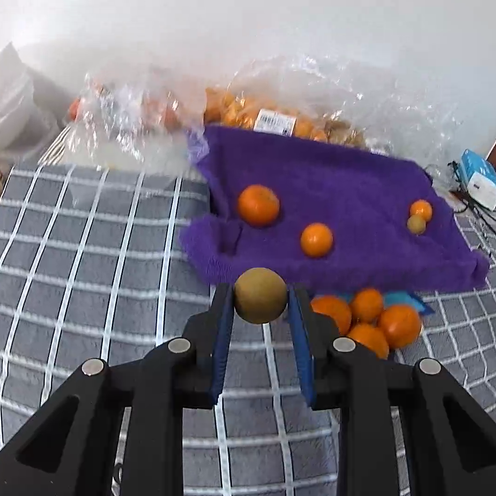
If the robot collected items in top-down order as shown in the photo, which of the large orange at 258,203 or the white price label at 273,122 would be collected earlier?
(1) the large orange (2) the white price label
2

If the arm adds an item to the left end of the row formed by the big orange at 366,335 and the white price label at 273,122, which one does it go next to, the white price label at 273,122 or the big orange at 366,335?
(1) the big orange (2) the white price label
2

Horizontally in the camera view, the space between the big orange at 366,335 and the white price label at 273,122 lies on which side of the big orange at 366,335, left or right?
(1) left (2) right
1

